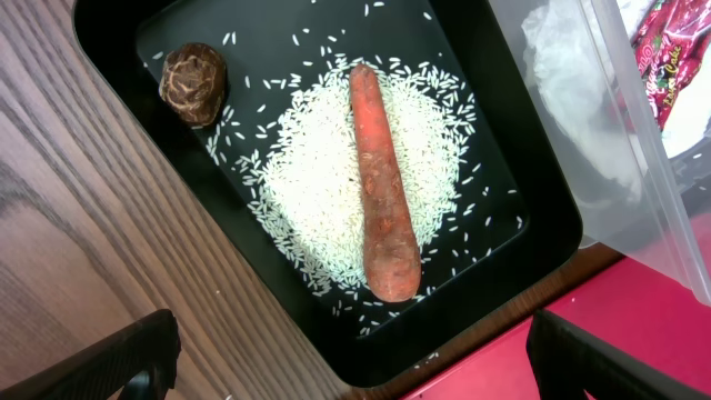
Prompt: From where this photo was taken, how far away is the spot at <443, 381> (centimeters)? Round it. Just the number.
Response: 29

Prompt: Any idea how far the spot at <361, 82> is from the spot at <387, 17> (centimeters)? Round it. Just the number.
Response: 5

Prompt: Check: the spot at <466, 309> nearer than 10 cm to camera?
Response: no

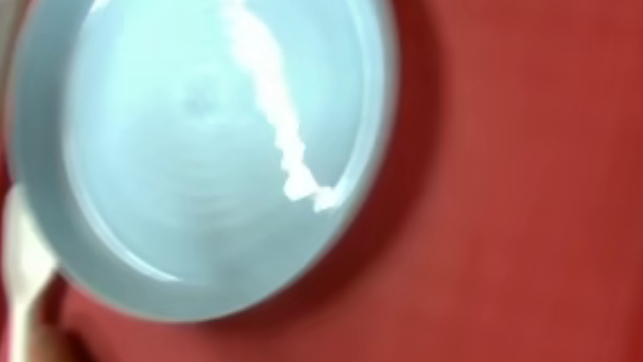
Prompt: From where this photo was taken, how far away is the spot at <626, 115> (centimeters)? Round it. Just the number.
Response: 24

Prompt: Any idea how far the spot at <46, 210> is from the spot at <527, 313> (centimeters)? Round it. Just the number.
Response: 21

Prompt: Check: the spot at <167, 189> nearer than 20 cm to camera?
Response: no

